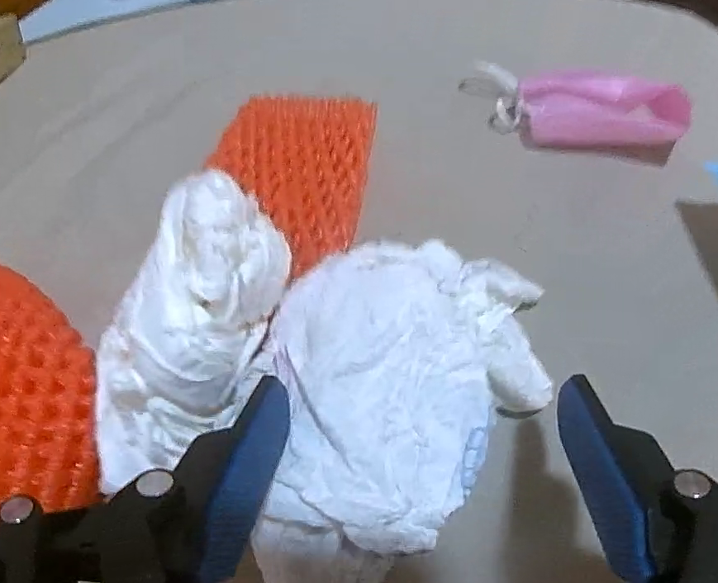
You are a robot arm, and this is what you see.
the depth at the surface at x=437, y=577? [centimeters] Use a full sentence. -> The camera sees the surface at x=437, y=577 at a depth of 11 centimeters.
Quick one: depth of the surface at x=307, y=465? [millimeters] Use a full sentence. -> The camera is separated from the surface at x=307, y=465 by 113 millimeters.
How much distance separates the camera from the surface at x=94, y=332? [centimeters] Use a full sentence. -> The surface at x=94, y=332 is at a depth of 17 centimeters.
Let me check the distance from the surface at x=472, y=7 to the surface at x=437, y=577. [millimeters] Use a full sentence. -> The surface at x=437, y=577 lies at a distance from the surface at x=472, y=7 of about 370 millimeters.
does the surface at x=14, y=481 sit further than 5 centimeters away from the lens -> Yes.
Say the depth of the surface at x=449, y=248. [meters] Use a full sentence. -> In camera coordinates, the surface at x=449, y=248 has a depth of 0.16 meters.
